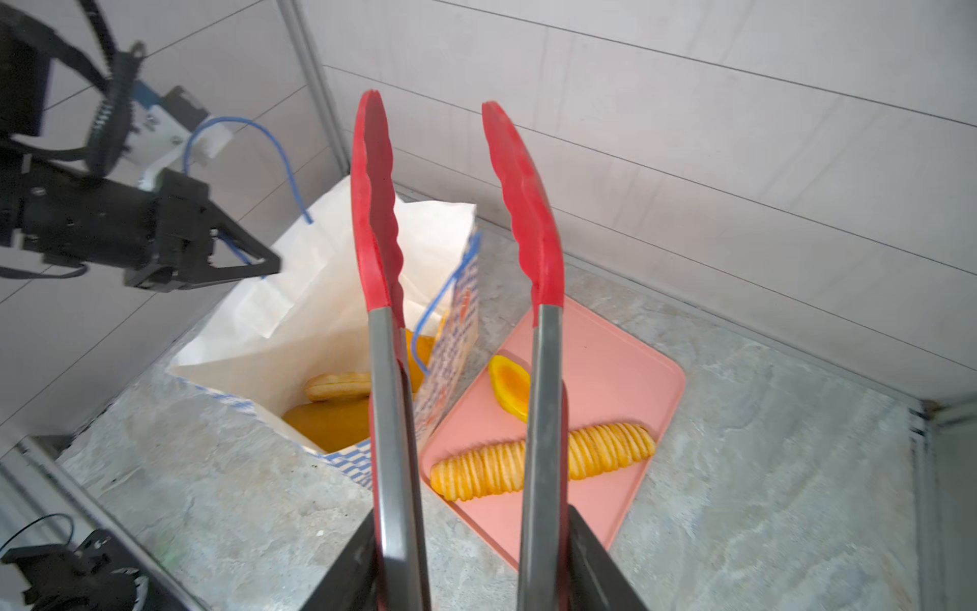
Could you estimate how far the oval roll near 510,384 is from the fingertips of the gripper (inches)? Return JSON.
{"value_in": 16.6}
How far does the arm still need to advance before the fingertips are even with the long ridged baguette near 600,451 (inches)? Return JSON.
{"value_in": 11.4}
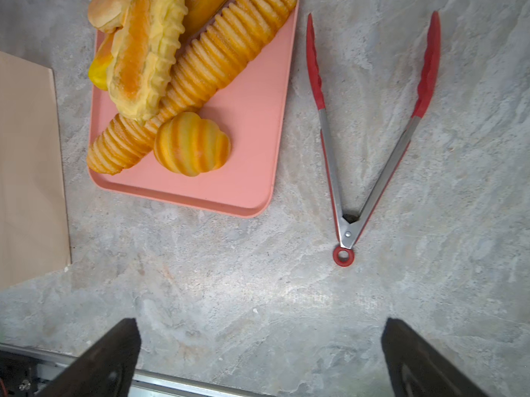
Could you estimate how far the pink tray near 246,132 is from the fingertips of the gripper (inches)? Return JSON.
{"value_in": 9.7}
